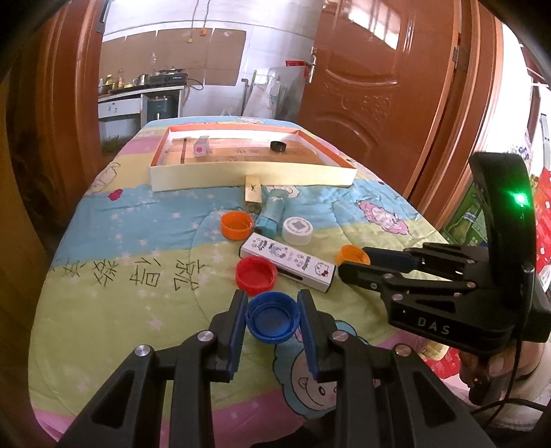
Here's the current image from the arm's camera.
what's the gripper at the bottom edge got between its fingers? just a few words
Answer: a round blue cap
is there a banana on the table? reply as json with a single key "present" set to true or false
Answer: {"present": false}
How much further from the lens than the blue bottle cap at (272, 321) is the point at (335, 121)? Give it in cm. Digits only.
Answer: 73.1
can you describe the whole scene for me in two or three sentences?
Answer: a table with a colorful printed cover has a shallow rectangular tray at the far end and a scatter of small round caps and other little items in front of it. black gripper fingers reach in from the bottom, and a second black gripper comes in from the right with a hand near it. behind the table there's a wooden door standing open and a kitchen counter with cookware.
